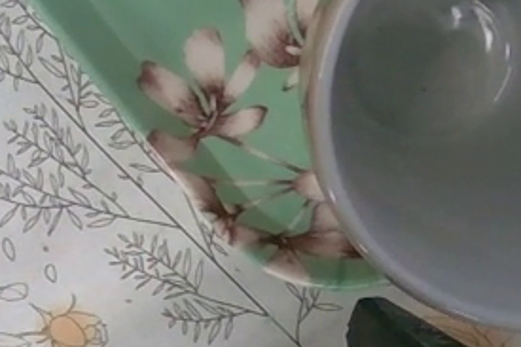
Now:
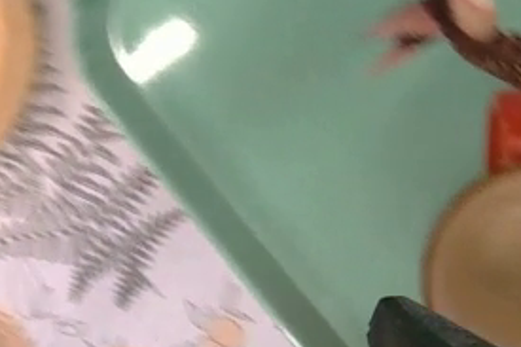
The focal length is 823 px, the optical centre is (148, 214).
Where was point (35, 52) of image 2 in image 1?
out of view
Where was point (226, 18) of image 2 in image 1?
out of view
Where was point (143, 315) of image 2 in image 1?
out of view
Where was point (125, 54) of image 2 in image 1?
out of view
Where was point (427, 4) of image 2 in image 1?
out of view
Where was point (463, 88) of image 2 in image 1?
out of view
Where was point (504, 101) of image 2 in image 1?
out of view
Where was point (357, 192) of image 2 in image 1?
out of view
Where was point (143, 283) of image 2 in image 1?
out of view
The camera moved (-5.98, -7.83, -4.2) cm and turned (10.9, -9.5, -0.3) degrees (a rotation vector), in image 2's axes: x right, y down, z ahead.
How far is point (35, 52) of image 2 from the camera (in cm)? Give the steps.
Same point in image 1: out of view, so can't triangulate
Depth by eye ≈ 31.0 cm
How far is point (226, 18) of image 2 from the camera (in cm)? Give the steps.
Same point in image 1: out of view, so can't triangulate
Depth by eye ≈ 29.4 cm
